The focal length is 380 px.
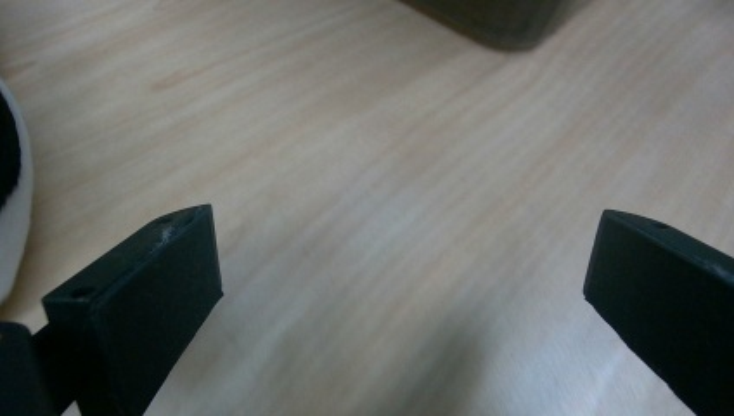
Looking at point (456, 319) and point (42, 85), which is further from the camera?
point (42, 85)

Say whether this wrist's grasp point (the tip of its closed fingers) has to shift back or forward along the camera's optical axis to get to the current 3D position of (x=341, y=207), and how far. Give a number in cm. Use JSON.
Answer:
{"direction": "forward", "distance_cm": 3.4}

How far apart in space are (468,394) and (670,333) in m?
0.065

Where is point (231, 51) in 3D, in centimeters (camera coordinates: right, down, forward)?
(-6.9, -7.9, 18.9)

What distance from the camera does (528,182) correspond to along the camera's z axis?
0.155 m

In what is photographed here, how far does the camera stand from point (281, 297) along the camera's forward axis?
0.425 feet

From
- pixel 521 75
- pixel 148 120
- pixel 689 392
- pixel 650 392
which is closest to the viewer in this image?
pixel 689 392

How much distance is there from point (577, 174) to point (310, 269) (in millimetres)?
117

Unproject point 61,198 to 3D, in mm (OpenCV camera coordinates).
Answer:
(-120, -4, 146)

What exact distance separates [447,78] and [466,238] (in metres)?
0.085

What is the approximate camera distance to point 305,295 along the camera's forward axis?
0.428 ft

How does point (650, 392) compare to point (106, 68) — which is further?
point (106, 68)

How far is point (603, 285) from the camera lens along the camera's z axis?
0.269 ft

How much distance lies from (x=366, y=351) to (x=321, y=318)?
18 millimetres

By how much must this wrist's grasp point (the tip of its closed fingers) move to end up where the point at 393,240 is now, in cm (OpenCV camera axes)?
(0.0, 0.4, 2.8)

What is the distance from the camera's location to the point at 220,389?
116mm

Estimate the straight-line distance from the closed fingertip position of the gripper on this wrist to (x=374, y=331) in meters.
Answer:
0.036

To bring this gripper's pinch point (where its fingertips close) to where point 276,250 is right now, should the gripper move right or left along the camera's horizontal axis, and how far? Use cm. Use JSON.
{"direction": "left", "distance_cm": 4.3}

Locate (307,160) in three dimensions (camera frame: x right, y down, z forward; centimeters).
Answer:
(-2.5, -2.0, 15.8)

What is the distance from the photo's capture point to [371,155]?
0.160m

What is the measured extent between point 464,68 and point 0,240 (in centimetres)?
19.1

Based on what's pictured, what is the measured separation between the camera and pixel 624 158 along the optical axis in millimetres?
163

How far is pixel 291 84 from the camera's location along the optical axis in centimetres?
17.9

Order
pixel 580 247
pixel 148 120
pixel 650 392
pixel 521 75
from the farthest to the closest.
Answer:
pixel 521 75, pixel 148 120, pixel 580 247, pixel 650 392

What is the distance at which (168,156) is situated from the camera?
15.7 cm

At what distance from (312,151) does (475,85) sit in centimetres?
8.6

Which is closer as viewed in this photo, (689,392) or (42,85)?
(689,392)
